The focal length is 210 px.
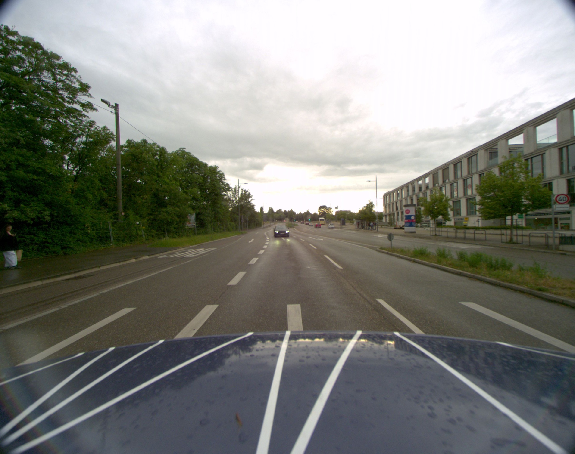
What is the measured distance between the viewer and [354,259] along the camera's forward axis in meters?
9.31

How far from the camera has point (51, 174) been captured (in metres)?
10.4

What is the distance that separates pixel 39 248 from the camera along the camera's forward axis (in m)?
11.2

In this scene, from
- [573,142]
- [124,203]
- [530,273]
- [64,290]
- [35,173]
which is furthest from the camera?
[573,142]

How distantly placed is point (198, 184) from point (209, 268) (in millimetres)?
28919

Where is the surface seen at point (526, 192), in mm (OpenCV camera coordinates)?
(16559, -2371, 14507)

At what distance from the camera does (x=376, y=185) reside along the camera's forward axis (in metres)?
38.2

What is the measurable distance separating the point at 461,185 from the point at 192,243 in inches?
2010

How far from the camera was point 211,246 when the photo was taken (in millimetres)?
17551

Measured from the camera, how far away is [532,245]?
46.5 ft

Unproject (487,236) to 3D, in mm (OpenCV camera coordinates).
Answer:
(20216, 996, 21162)

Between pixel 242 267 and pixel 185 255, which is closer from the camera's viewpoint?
pixel 242 267

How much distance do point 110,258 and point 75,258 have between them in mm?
1913

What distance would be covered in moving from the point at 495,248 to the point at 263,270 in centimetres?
1581

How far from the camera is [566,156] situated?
2466 centimetres

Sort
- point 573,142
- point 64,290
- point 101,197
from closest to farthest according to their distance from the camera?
point 64,290
point 101,197
point 573,142

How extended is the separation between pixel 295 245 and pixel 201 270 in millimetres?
8551

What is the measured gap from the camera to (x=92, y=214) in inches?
550

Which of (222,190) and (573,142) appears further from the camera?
(222,190)

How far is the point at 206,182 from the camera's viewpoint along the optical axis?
112 ft

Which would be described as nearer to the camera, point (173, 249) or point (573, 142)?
point (173, 249)

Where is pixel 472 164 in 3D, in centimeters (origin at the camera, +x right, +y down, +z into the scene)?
(3547, -1202, 4001)

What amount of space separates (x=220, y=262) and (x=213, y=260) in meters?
1.16
